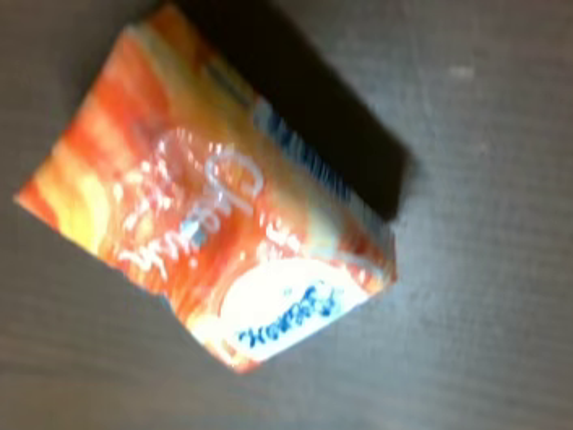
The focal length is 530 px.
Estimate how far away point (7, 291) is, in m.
0.18
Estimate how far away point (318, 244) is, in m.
0.11
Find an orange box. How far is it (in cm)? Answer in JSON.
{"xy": [180, 184], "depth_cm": 10.4}
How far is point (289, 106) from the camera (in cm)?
12.3
